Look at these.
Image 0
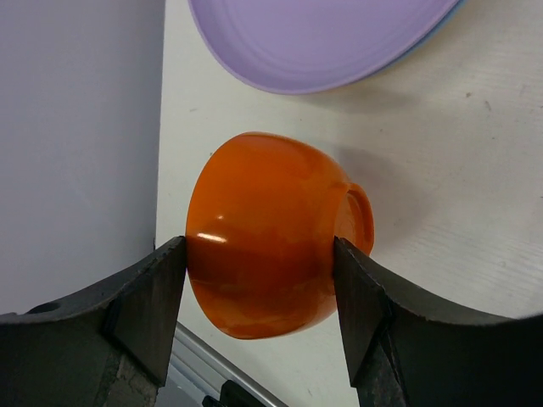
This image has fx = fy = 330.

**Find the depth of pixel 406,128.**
0.215 m.

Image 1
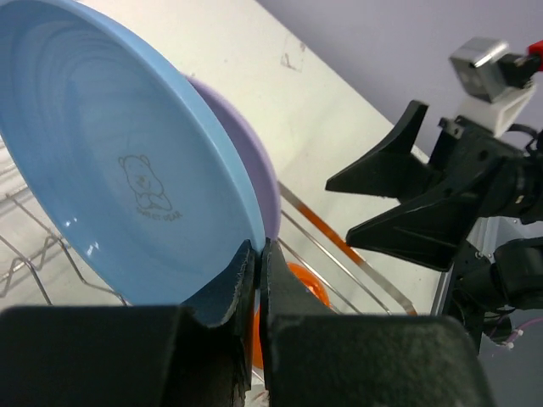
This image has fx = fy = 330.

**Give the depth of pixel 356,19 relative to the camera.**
0.653 m.

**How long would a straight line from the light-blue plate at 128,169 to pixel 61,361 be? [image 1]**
0.161 m.

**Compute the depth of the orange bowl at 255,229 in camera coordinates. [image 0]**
0.132 m.

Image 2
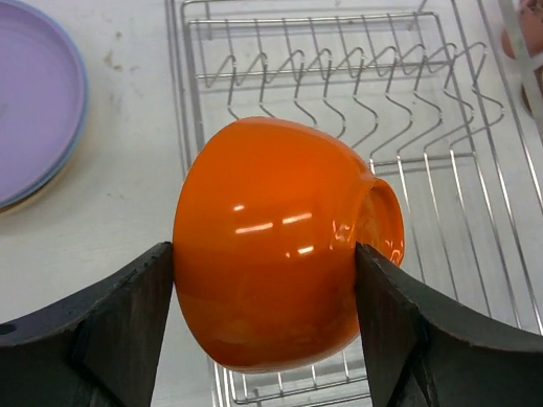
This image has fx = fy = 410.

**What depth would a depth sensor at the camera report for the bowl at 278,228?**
0.132 m.

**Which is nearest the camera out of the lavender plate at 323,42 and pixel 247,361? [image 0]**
The lavender plate at 323,42.

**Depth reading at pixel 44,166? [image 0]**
0.322 m.

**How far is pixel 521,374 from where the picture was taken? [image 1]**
0.530 m.

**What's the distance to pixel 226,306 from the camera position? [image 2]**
0.134 m.

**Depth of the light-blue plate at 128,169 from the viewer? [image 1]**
0.176 m.

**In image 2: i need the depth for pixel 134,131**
0.404 m.

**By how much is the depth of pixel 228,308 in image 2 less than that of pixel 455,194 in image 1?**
0.096 m.

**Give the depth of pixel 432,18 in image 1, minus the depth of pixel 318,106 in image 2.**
0.157 m.

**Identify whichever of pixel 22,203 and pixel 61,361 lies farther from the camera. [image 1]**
Pixel 22,203.

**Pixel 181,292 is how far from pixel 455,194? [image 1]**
0.194 m.

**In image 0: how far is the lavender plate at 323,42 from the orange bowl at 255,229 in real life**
0.128 m.

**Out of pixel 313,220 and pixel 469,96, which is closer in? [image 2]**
Pixel 313,220.

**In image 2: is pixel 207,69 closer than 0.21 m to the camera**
No.

